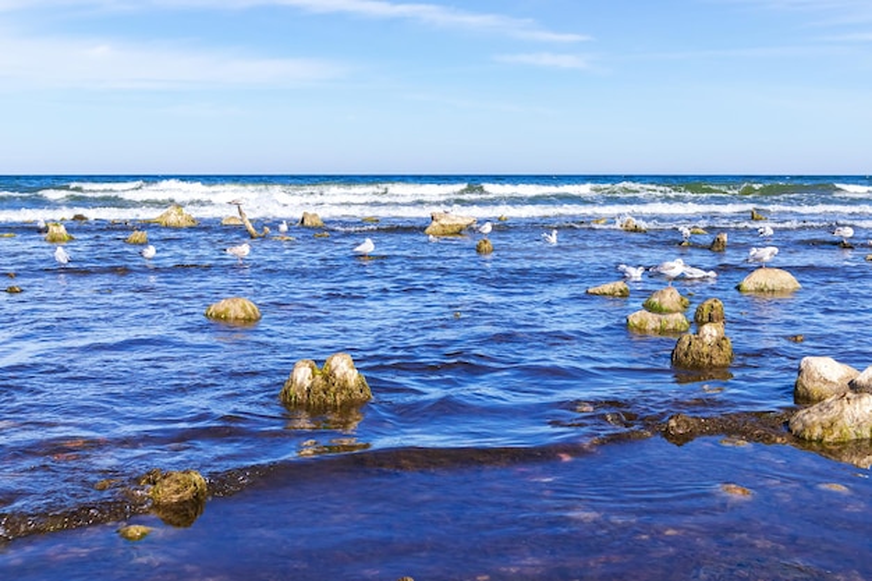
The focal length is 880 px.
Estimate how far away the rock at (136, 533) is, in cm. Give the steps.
Edges: (117, 532), (151, 532)
Actual size ≈ 21.8 cm
Apparent size = 151 − 117 = 34 px
Depth = focal length × actual size / apparent size = 880 × 21.8 / 34 = 564.2 cm
